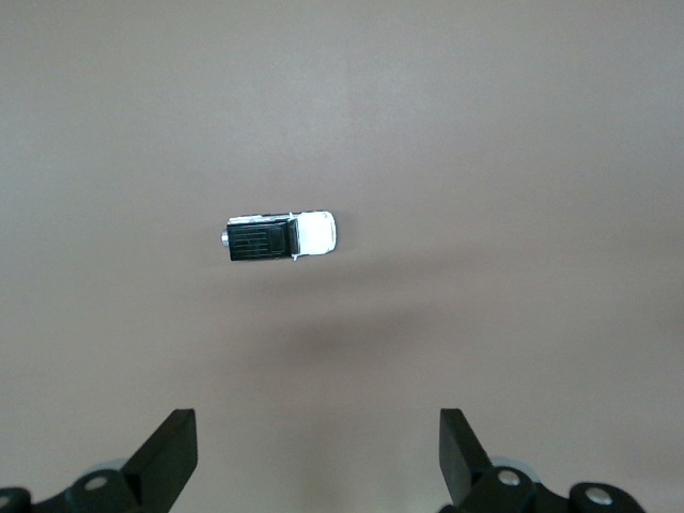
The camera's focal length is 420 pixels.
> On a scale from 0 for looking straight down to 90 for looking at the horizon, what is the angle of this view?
11°
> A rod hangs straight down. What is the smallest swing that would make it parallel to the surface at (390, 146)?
90°
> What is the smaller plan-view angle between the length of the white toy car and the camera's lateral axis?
3°
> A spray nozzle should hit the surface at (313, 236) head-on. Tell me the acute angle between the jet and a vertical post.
13°
